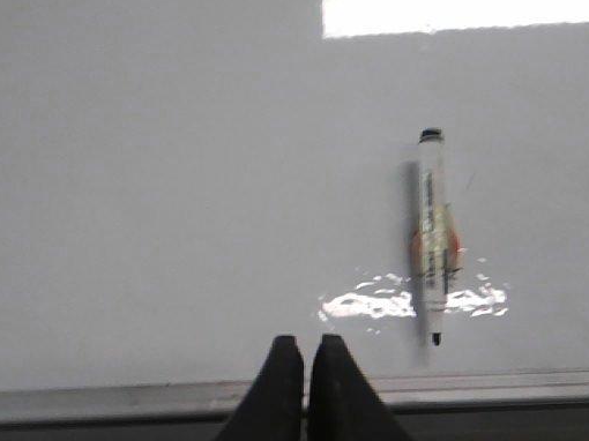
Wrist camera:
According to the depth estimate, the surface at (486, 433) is 37.1 centimetres from the camera.
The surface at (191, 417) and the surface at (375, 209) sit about 17.3 centimetres from each other.
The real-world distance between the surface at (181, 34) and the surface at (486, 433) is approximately 34.0 centimetres.
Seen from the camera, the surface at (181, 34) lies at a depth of 40.5 centimetres.
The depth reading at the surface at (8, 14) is 40.5 centimetres.
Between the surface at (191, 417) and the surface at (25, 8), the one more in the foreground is the surface at (191, 417).
